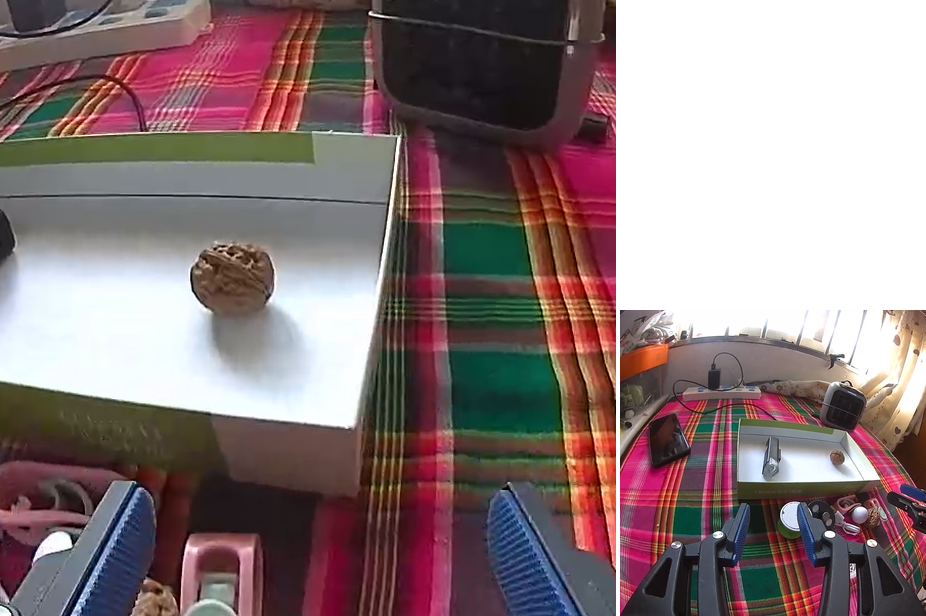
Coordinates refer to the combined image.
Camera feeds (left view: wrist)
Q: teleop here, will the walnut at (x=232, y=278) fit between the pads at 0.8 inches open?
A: nope
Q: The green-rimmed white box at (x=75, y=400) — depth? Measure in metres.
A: 0.169 metres
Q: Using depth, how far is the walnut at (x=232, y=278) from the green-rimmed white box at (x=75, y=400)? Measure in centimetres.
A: 7.4 centimetres
